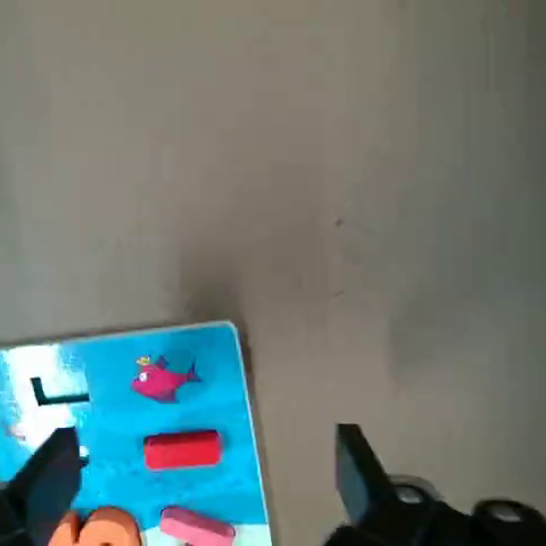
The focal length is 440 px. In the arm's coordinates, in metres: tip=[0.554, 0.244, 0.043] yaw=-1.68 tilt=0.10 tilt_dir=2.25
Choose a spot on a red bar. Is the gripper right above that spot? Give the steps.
Red bar: pixel (181, 448)
Where the gripper would land: (220, 391)
Error right in the image ≈ -0.017 m
Error up in the image ≈ -0.023 m
Image right, in the arm's axes = (cos(yaw), sin(yaw)) = (cos(-1.68), sin(-1.68)) = (-0.109, -0.994)
Image up, in the arm's axes = (-sin(yaw), cos(yaw)) = (0.994, -0.109)
Move = error right × image right + error up × image up = -0.017 × (-0.109, -0.994) + (-0.023) × (0.994, -0.109) = (-0.021, 0.019) m
Goal = tip + move = (0.554, 0.244) + (-0.021, 0.019) = (0.533, 0.263) m
Distance to move = √((-0.021)² + 0.019²) = 0.028 m
Lined up (within 0.02 m)? 0.028 ≥ 0.02, so no
